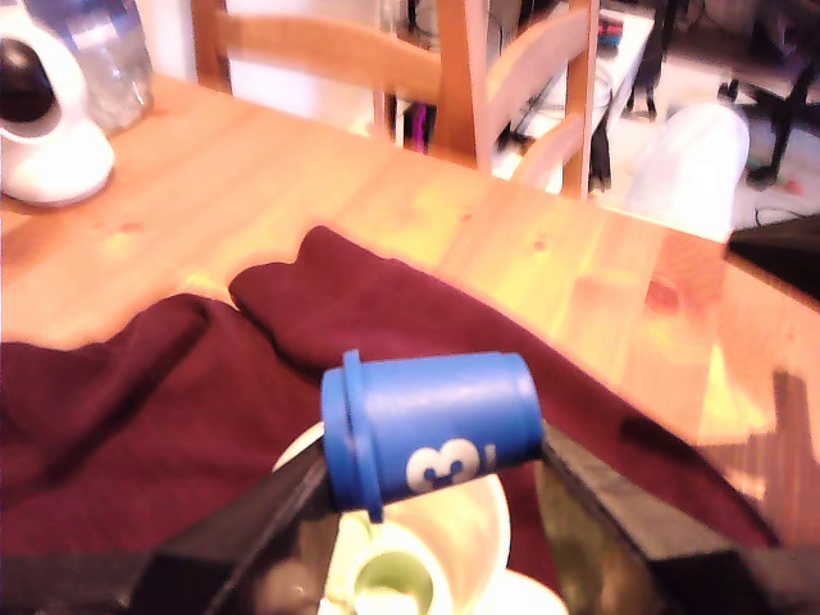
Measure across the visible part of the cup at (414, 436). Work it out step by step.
True span ≈ 4.5 cm
Opposite edges: (324, 436), (542, 436)
Apparent span = 542 - 324 = 218 px
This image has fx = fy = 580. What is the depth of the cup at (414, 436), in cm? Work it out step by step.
Depth = focal length * true span / apparent span = 580 * 4.5 / 218 = 12.0 cm
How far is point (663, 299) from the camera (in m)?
0.39
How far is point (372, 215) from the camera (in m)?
0.44
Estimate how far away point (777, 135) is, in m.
1.97
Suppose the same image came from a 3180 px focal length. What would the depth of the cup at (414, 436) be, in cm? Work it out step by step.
Depth = focal length * true span / apparent span = 3180 * 4.5 / 218 = 65.6 cm
